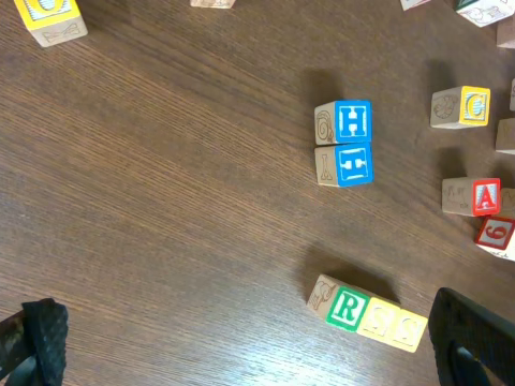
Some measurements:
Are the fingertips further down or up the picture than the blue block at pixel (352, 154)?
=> down
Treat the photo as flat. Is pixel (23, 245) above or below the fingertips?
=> above
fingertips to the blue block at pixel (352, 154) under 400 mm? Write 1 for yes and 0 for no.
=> 1
